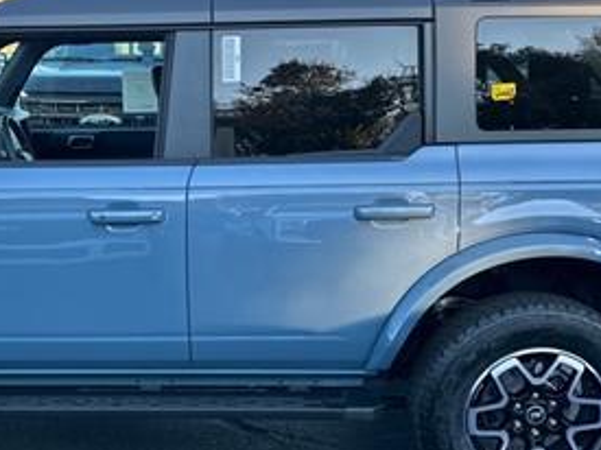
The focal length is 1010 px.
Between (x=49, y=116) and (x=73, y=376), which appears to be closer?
(x=73, y=376)

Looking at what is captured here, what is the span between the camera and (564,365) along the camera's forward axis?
371cm

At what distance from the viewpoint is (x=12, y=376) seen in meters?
3.67

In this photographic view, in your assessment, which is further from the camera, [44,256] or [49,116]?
[49,116]

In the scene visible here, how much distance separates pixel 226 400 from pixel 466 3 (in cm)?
163

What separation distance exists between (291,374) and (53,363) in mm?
883

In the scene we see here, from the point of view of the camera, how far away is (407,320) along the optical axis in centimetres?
362

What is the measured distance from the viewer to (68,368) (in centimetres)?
366

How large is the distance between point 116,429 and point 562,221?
2.08 meters

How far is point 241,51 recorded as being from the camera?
3.61 metres

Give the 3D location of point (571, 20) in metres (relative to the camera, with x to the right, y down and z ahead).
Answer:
(0.91, -0.69, 3.68)

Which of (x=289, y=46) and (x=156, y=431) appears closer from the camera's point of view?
(x=289, y=46)

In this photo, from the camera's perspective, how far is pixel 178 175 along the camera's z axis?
3.53m

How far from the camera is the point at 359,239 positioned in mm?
3561

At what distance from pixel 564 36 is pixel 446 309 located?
3.46ft

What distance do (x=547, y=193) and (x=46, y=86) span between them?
7.13 ft

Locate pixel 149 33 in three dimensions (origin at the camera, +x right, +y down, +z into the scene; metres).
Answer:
(-0.54, -0.68, 3.64)

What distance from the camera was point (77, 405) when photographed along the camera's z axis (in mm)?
3613

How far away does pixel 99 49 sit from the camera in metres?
3.85

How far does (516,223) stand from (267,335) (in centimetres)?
94

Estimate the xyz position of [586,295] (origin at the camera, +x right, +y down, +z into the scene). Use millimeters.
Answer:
(1070, 274, 4007)
